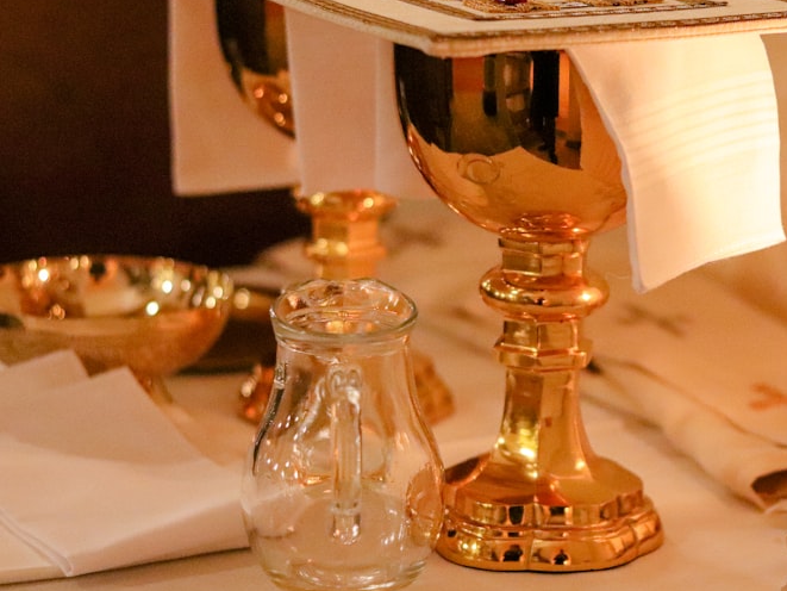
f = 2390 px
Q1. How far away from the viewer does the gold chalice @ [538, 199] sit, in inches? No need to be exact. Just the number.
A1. 35

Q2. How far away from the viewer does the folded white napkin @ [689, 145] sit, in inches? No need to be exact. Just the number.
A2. 34

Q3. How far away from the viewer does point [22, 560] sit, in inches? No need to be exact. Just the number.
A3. 35

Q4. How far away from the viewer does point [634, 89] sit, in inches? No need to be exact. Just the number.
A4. 33

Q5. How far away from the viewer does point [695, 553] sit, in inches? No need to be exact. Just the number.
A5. 37

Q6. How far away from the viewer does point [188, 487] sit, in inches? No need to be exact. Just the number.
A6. 38

